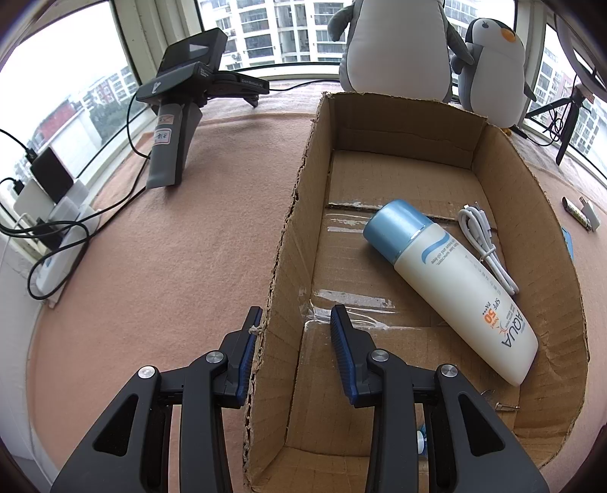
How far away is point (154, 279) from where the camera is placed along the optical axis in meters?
0.16

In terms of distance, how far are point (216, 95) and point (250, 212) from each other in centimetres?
18.6

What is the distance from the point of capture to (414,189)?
0.17m

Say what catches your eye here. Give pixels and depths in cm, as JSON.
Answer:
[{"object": "smooth sunscreen bottle", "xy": [452, 280], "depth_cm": 10.4}, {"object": "cardboard box", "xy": [292, 212], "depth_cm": 9.8}]

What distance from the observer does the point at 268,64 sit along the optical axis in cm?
36.6

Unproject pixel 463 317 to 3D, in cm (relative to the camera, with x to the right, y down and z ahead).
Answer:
(8.6, 3.4, 9.7)

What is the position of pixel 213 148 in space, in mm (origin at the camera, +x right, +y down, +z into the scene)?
(-102, -126, 248)

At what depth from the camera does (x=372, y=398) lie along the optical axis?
0.06 meters

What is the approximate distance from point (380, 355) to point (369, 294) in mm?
61

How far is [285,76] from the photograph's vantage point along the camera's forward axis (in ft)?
1.18

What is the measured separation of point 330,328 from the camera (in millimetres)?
126

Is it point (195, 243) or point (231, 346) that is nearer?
point (231, 346)

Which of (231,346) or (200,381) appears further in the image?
(231,346)

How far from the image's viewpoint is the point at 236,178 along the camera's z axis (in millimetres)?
210

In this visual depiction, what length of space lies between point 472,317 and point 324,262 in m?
0.10

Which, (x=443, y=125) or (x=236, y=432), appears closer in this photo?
(x=236, y=432)

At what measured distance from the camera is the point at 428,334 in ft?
0.38

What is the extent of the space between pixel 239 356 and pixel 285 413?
0.05 m
